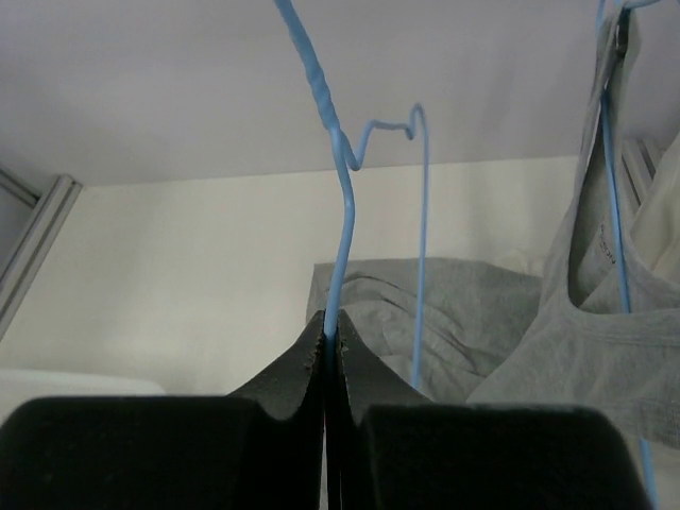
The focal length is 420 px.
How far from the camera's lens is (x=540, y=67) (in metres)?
0.516

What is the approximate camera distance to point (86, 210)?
2.675 ft

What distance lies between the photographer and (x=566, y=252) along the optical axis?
12.16 inches

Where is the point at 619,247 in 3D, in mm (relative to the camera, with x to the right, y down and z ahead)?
(161, -7, 236)

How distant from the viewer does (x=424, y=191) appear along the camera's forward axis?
25.65 inches

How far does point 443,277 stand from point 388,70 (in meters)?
0.285

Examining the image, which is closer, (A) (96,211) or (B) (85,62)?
(B) (85,62)

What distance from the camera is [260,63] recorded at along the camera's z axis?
0.551 metres

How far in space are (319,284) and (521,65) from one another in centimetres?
39.3

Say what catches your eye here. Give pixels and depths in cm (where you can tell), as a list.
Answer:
- grey garment (596,319): 22.2 cm
- bare blue wire hanger (346,194)

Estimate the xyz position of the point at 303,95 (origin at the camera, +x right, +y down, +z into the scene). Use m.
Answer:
(-0.052, -0.233, 0.591)

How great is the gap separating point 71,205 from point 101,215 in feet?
0.288

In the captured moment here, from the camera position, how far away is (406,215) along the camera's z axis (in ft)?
2.122

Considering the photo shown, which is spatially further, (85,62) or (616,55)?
(85,62)

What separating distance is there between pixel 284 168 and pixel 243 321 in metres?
0.282

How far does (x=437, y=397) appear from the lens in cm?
49.5

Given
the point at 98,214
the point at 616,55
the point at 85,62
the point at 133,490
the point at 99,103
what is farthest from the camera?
the point at 98,214

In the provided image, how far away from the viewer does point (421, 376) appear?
509 mm
